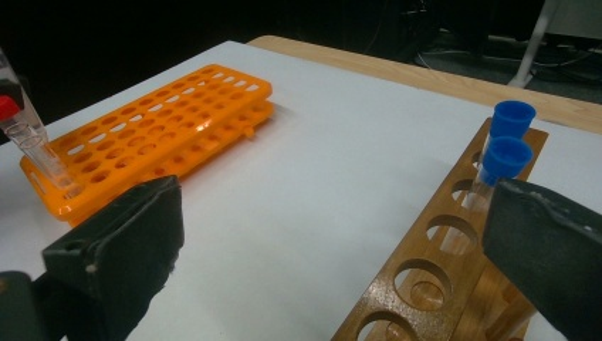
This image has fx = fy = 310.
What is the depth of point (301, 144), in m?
0.345
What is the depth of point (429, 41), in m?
1.907
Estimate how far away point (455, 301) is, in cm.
12.2
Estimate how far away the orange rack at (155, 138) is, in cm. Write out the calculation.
True size ≈ 23.9 cm
Edge pixels: (40, 196), (268, 84)
Size in the image = √((268 − 40)² + (196 − 84)²) = 254 px
Distance from the camera = focal length × true size / size in the image = 310 × 23.9 / 254 = 29.2 cm
